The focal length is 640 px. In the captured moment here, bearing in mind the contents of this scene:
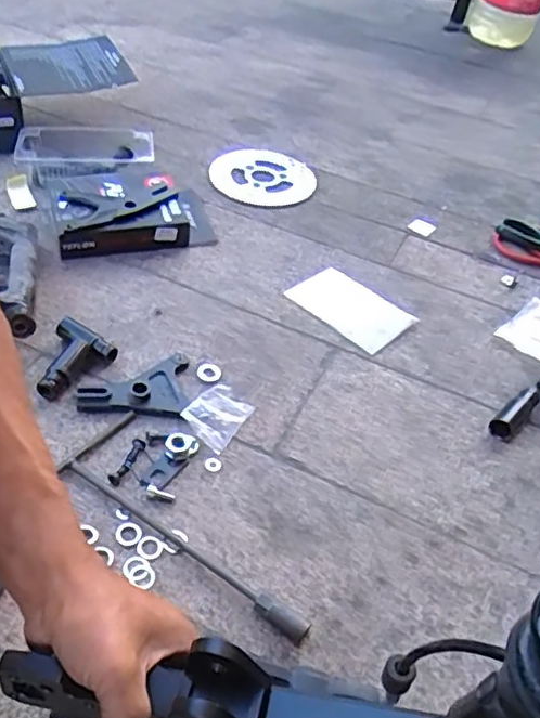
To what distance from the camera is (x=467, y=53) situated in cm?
154.4

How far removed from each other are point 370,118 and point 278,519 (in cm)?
89.7

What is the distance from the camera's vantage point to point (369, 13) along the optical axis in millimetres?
1731

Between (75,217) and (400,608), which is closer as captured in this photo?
(400,608)

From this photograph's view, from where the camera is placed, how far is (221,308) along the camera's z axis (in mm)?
826

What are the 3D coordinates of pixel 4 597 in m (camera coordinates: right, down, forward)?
(-0.225, 0.203, 0.517)

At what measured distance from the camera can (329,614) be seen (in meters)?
0.554

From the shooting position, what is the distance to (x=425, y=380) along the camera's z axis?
78.8 cm

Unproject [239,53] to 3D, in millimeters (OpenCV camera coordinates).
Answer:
(-71, -648, 1441)

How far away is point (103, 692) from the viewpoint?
298 millimetres

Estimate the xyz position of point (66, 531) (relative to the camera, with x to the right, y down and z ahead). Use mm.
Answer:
(-110, 94, 335)

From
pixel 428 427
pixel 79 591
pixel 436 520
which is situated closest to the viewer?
pixel 79 591

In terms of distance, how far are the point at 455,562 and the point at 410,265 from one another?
0.463 metres

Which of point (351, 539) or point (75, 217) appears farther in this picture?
point (75, 217)

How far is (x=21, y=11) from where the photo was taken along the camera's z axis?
1.406 meters

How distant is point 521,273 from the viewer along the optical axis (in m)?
0.956

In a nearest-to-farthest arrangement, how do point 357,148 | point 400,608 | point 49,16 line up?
1. point 400,608
2. point 357,148
3. point 49,16

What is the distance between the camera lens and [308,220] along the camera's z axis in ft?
3.228

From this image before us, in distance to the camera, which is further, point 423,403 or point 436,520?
point 423,403

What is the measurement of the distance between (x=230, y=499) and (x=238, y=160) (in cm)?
62.9

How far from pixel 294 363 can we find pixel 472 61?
3.470 feet

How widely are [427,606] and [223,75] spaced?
3.573ft

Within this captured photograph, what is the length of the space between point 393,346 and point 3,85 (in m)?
0.698
